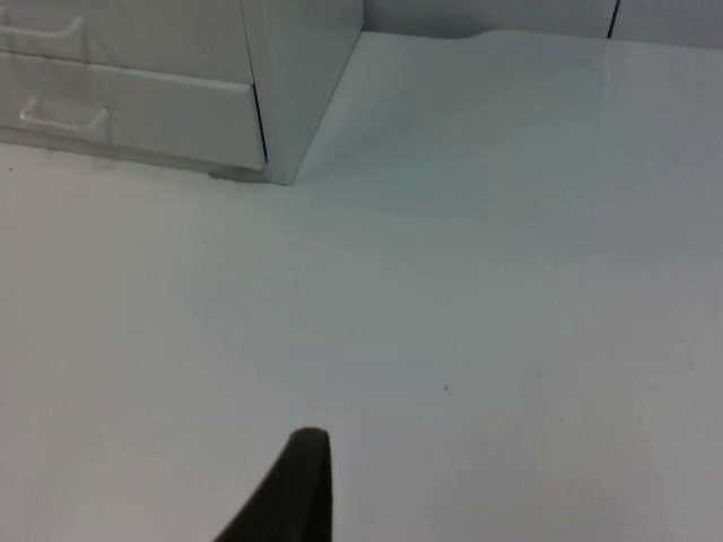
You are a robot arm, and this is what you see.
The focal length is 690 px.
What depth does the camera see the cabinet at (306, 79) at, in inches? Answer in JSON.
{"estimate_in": 22.2}
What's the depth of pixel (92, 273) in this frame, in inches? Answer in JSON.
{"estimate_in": 20.1}
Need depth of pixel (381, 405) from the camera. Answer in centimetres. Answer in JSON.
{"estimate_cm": 43.4}
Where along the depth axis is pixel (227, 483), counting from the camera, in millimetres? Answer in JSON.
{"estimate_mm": 402}
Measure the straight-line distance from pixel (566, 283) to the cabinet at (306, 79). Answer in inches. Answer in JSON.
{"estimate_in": 10.4}
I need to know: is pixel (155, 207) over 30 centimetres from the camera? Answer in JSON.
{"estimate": true}
